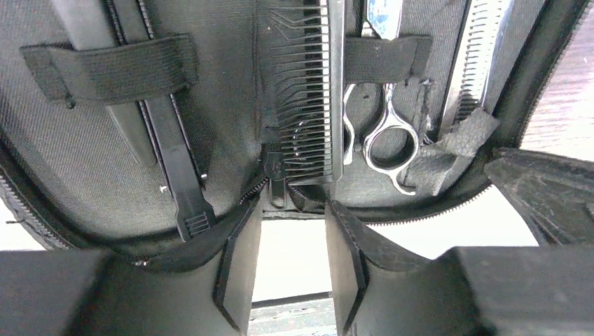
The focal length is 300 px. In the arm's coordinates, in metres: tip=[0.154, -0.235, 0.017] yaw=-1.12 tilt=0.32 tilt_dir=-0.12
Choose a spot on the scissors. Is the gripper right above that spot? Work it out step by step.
Scissors: at (382, 14)
Where the gripper would land: (290, 206)
Error right in the picture ~ 0.031 m
Error up in the picture ~ 0.086 m
Picture right, in the arm's axes = (cos(yaw), sin(yaw)) = (cos(-1.12), sin(-1.12)) = (0.436, -0.900)
Picture up, in the arm's axes = (-sin(yaw), cos(yaw)) = (0.900, 0.436)
Move = error right * picture right + error up * picture up = 0.031 * (0.436, -0.900) + 0.086 * (0.900, 0.436) = (0.091, 0.010) m
Goal = tip + move = (0.154, -0.235) + (0.091, 0.010) = (0.245, -0.225) m
Length of the move = sqrt(0.091**2 + 0.010**2) = 0.092 m
Lined up (within 0.02 m)? 0.092 >= 0.02, so no
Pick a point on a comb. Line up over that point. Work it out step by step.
Comb: at (308, 21)
Where the gripper would land: (290, 206)
Error right in the picture ~ 0.006 m
Error up in the picture ~ 0.084 m
Picture right, in the arm's axes = (cos(yaw), sin(yaw)) = (cos(-1.12), sin(-1.12)) = (0.436, -0.900)
Picture up, in the arm's axes = (-sin(yaw), cos(yaw)) = (0.900, 0.436)
Move = error right * picture right + error up * picture up = 0.006 * (0.436, -0.900) + 0.084 * (0.900, 0.436) = (0.078, 0.031) m
Goal = tip + move = (0.154, -0.235) + (0.078, 0.031) = (0.232, -0.204) m
Length of the move = sqrt(0.078**2 + 0.031**2) = 0.084 m
Already lined up (within 0.02 m)? 0.084 >= 0.02, so no
